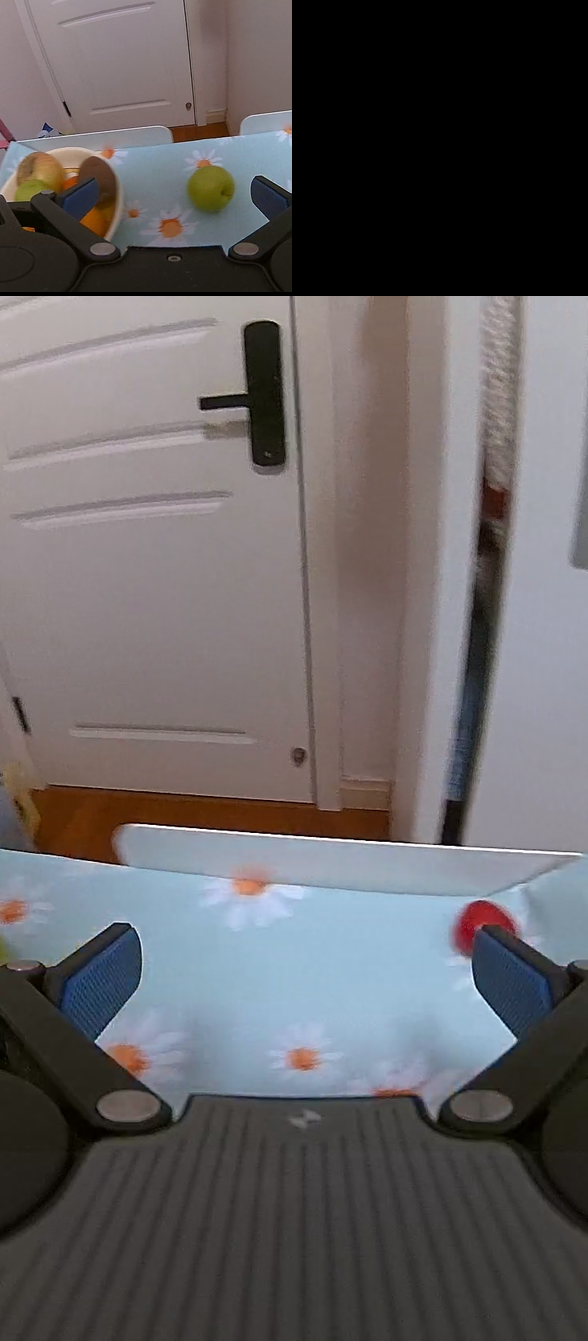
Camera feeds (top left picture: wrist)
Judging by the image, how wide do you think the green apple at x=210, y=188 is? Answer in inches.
Best guess: 2.1 in.
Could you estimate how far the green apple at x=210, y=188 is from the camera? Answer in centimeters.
The green apple at x=210, y=188 sits about 25.3 cm away.
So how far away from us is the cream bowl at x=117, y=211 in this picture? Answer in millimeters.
I'd say 251 mm.
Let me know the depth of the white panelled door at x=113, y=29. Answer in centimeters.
Its depth is about 107.6 cm.
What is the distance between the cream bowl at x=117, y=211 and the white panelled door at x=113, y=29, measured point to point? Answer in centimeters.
Looks like 102.0 cm.
